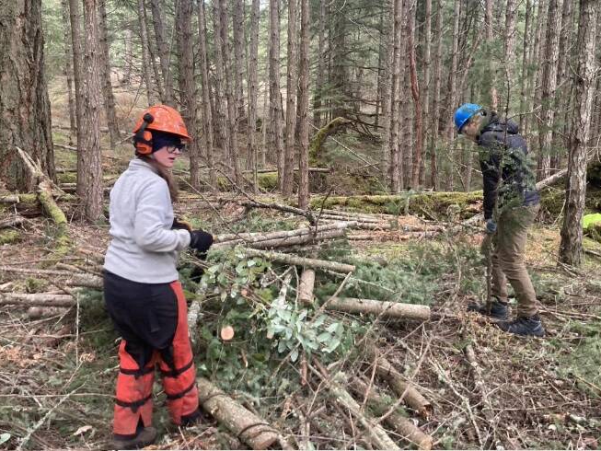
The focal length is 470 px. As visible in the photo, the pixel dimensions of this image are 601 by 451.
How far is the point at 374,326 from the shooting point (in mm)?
4112

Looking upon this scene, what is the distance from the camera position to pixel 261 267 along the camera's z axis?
400 cm

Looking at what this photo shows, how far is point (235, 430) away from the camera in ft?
9.98

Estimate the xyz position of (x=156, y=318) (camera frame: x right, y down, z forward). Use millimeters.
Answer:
(-919, 588, 2983)

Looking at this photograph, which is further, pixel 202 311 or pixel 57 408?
pixel 202 311

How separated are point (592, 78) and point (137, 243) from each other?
548cm

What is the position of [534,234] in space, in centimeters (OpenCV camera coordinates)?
(401, 15, 823)

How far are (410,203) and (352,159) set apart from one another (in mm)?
7795

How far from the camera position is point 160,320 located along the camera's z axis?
3003 mm

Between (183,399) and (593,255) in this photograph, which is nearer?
(183,399)

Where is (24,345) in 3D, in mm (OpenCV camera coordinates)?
(-2318, 1008, 3911)

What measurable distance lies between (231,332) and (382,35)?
21.9 m

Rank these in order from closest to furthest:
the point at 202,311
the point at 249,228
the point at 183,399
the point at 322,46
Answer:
the point at 183,399 < the point at 202,311 < the point at 249,228 < the point at 322,46

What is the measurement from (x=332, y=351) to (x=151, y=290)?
1600mm

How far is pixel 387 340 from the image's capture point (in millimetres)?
4496

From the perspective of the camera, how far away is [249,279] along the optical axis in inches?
154

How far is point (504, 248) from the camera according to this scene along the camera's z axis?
15.7 ft

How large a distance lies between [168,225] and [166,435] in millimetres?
1396

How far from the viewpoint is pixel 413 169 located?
15.7 metres

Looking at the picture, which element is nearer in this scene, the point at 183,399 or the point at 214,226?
the point at 183,399

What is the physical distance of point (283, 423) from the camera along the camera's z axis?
3193 mm

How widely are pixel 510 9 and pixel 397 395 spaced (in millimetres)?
11747

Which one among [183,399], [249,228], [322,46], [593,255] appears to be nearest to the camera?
[183,399]
